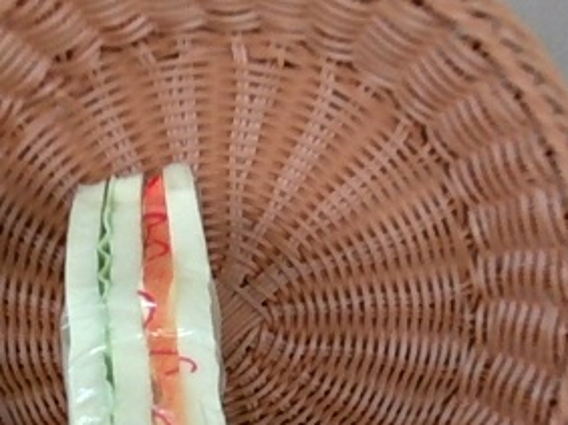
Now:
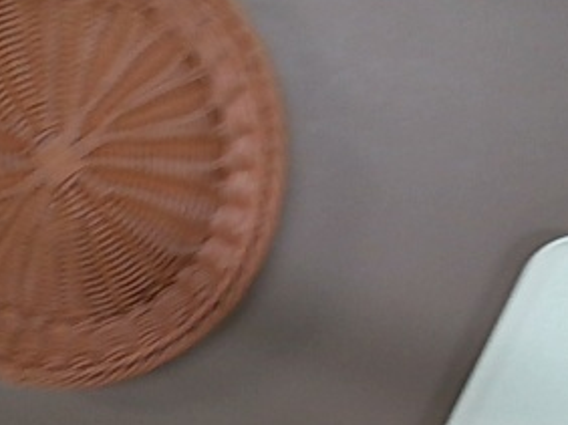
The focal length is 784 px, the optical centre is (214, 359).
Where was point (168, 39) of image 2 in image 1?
[379, 106]
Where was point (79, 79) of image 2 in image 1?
[237, 185]
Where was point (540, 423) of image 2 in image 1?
out of view
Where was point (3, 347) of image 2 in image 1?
out of view
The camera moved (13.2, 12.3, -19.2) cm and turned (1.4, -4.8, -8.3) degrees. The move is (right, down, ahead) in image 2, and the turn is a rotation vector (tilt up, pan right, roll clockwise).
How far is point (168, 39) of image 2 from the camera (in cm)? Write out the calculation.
In image 1: (379, 106)
Lens distortion: small
Corrected for the turn = (379, 106) rotated by (-1.4, 4.8, 8.3) degrees = (482, 153)
Parallax in x = 482 - 168 = 314 px
Pixels from centre = 482 - 214 = 268 px
Depth = (focal length * move right - pixels from centre * move ahead) / parallax = (784 * 13.2 - 268 * (-19.2)) / 314 = (10348.8 - (-5145.6)) / 314 = 15494.4 / 314 = 49.3 cm
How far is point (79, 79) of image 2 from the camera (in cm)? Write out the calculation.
In image 1: (237, 185)
Lens distortion: small
Corrected for the turn = (237, 185) rotated by (-1.4, 4.8, 8.3) degrees = (326, 214)
Parallax in x = 326 - 79 = 247 px
Pixels from centre = 326 - 214 = 112 px
Depth = (focal length * move right - pixels from centre * move ahead) / parallax = (784 * 13.2 - 112 * (-19.2)) / 247 = (10348.8 - (-2150.4)) / 247 = 12499.2 / 247 = 50.6 cm
